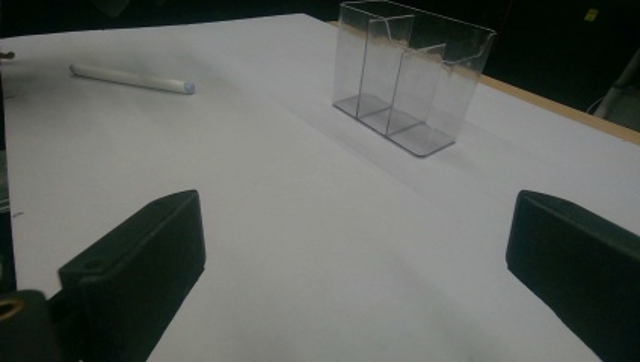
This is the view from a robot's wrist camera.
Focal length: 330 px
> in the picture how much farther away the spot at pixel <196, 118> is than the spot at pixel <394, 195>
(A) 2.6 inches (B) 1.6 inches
A
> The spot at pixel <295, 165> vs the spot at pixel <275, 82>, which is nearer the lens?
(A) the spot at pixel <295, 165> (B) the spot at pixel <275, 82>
A
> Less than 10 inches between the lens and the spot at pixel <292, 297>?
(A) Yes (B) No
A
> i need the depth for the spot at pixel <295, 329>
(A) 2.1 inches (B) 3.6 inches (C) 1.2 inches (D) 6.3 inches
D
